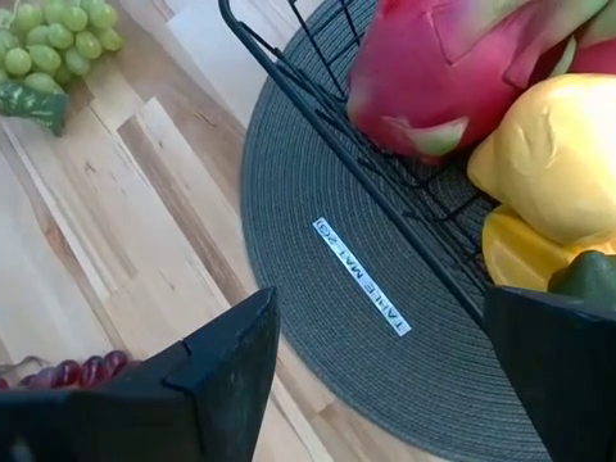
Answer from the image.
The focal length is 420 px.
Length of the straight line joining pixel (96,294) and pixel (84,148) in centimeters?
12.6 centimeters
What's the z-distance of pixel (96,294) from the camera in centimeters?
34.6 centimeters
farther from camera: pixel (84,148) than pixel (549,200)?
yes
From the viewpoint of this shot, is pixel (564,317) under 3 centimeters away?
no
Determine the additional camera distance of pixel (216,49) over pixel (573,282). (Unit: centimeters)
19.4 centimeters
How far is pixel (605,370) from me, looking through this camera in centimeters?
6.1 centimeters
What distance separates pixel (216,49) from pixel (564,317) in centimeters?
34.1 centimeters
